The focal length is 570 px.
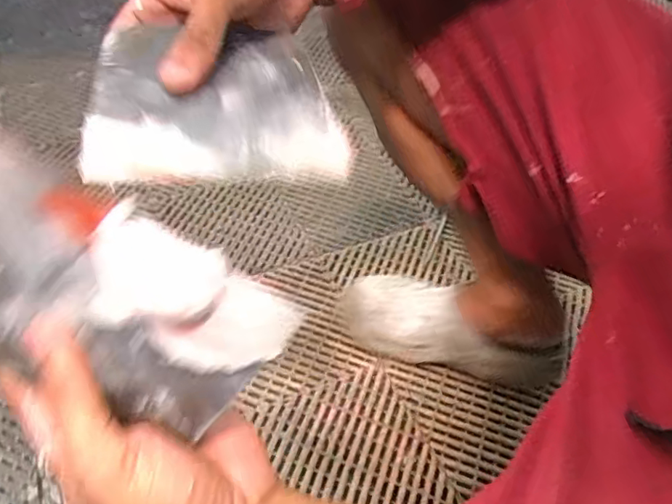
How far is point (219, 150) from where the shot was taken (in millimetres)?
304

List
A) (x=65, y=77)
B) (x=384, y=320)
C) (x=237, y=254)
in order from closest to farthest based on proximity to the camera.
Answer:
(x=384, y=320) < (x=237, y=254) < (x=65, y=77)

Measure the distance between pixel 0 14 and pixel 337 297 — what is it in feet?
3.720

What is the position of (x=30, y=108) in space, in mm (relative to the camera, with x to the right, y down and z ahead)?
(-557, -262, 1012)

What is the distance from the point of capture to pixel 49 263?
0.224 metres

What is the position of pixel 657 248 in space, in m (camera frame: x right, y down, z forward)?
(0.208, -0.003, 0.381)

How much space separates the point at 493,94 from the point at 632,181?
11.7cm

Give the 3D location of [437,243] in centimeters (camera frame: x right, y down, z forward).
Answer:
(15.9, -1.3, 90.1)

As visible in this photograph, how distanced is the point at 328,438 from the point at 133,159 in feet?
1.572

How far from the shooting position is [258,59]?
341 mm

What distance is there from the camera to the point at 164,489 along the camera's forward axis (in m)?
0.217

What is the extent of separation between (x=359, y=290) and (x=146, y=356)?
0.530m

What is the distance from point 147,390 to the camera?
24.2 cm

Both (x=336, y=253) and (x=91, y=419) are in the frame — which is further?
(x=336, y=253)

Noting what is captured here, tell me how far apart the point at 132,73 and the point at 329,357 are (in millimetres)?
515

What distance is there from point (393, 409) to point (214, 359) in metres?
0.520

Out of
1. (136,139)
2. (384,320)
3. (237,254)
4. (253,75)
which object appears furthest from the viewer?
(237,254)

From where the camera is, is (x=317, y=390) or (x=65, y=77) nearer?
(x=317, y=390)

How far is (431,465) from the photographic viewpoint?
66.9cm

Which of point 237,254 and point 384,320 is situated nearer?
point 384,320

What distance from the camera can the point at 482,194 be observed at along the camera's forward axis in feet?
1.625

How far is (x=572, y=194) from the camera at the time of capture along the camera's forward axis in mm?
424

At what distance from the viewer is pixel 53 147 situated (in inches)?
38.61
